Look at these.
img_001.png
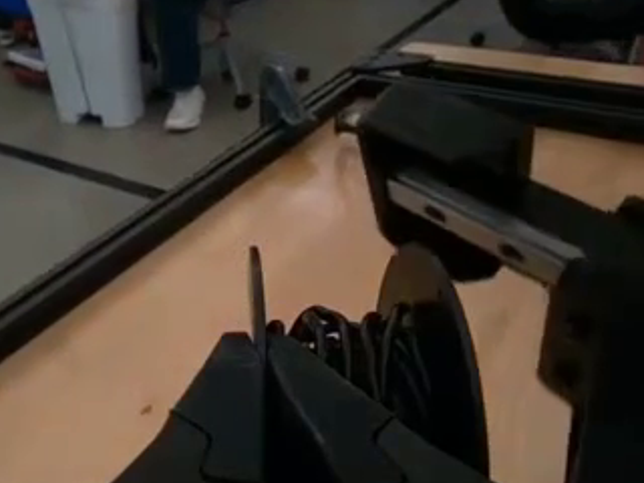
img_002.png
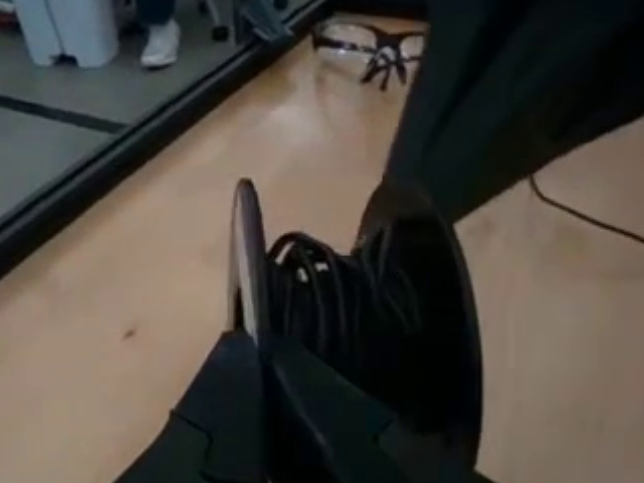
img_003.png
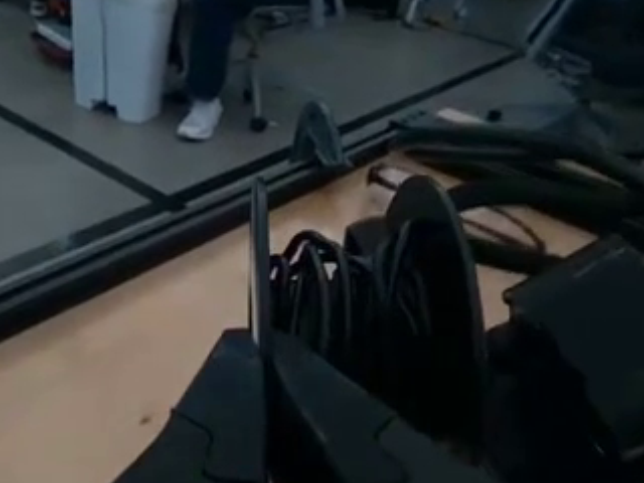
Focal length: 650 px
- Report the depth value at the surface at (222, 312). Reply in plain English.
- About 0.38 m from the camera.
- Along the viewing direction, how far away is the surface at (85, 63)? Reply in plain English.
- It's roughly 2.57 m from the lens.
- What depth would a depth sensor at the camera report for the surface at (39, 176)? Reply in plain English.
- Its depth is about 2.06 m.
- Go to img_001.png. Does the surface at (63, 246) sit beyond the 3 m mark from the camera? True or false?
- False.
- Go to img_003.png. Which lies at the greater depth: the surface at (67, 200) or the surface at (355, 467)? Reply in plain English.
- It would be the surface at (67, 200).
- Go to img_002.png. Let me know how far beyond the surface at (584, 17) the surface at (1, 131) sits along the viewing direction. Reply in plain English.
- I'd say 1.97 m.
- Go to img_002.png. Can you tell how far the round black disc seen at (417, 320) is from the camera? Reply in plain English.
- It's 0.14 m away.
